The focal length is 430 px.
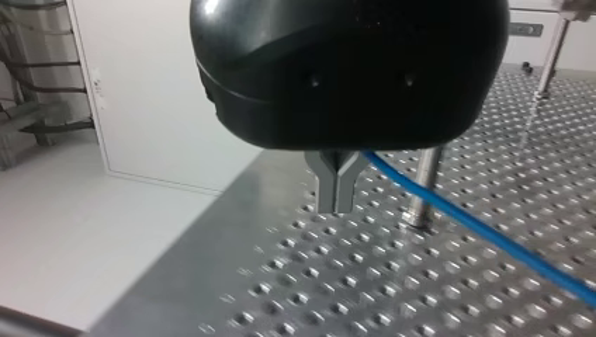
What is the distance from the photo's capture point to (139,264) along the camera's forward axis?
4.031 ft

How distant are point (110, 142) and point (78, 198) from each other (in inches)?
9.37

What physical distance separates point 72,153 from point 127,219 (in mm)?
612

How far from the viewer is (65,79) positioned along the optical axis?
1.781 m

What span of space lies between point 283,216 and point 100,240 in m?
1.222

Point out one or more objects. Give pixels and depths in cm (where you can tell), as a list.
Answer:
- upright post (429, 166): 24.7 cm
- blue cable (485, 233)

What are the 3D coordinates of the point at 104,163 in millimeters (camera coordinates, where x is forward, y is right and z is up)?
(1678, -775, 71)

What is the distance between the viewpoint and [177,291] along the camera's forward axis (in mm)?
211

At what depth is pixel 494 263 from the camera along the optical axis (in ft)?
0.780

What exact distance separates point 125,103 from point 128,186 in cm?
31.3

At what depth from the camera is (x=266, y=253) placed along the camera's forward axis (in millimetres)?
239

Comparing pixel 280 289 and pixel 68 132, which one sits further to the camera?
pixel 68 132

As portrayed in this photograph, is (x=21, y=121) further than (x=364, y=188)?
Yes

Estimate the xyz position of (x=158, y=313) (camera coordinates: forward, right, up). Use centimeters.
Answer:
(19.8, -6.7, -6.1)

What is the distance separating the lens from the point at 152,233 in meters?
1.352

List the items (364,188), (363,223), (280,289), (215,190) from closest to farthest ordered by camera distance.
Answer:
(280,289) < (363,223) < (364,188) < (215,190)

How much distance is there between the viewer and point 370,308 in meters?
0.205

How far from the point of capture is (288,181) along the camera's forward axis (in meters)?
0.310
